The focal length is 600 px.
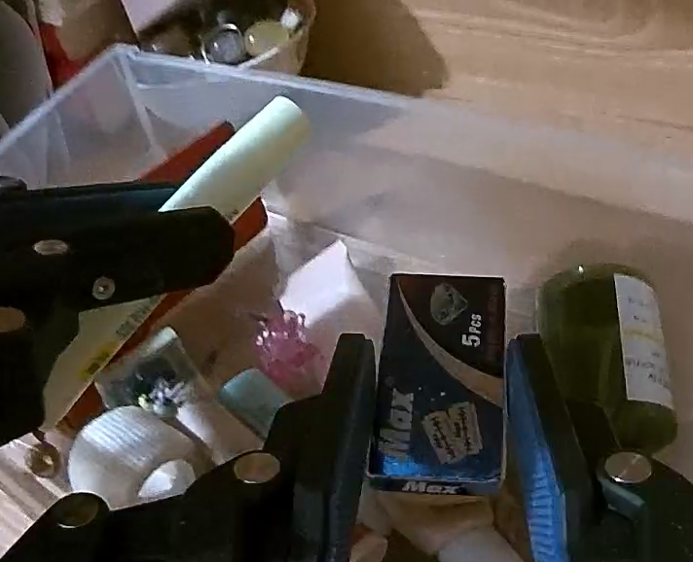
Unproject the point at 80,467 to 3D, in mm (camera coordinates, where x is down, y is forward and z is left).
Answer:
(56, 159, 79)

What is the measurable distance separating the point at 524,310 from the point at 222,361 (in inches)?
4.46

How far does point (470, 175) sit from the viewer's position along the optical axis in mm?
193

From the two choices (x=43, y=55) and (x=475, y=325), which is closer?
(x=475, y=325)

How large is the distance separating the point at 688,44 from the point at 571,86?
0.066 meters

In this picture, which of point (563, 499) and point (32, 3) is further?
point (32, 3)

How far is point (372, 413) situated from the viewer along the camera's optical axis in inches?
4.54

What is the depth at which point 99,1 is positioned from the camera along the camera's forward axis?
26.8 cm

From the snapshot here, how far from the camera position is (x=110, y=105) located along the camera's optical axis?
0.242m

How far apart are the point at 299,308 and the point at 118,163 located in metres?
0.113

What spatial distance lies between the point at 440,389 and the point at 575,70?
8.70 inches

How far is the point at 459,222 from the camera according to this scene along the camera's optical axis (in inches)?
8.43

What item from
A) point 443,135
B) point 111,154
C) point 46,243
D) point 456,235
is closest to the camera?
point 46,243

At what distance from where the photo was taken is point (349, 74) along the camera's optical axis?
0.334 m

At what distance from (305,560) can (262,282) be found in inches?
6.90

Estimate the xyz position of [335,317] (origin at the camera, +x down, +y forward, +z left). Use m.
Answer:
(0.013, 0.211, 0.004)

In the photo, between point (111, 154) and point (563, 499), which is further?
point (111, 154)

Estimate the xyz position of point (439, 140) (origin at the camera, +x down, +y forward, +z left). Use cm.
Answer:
(-4.5, 18.7, -2.9)

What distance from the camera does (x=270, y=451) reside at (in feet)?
0.295

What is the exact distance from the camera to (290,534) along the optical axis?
76mm

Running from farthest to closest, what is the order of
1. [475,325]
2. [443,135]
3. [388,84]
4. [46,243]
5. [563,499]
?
1. [388,84]
2. [443,135]
3. [475,325]
4. [46,243]
5. [563,499]

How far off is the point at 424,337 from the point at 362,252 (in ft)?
0.390

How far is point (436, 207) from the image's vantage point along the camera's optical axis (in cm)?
21.4
